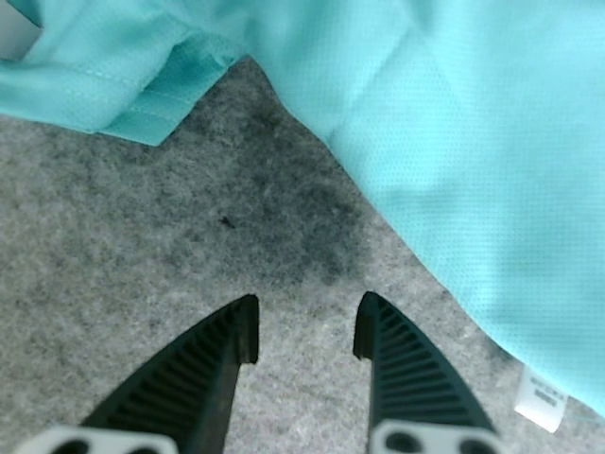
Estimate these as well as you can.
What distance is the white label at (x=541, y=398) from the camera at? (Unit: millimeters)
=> The white label at (x=541, y=398) has a depth from the camera of 145 millimeters.
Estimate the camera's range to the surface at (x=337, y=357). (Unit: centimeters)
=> In camera coordinates, the surface at (x=337, y=357) has a depth of 14.1 centimeters.
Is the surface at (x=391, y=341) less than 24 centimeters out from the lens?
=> Yes.
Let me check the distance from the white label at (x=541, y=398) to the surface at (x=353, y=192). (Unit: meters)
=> The surface at (x=353, y=192) lies at a distance from the white label at (x=541, y=398) of about 0.095 meters.
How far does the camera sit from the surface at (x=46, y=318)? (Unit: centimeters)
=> The surface at (x=46, y=318) has a depth from the camera of 13.5 centimeters.
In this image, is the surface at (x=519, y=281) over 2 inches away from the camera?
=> Yes.
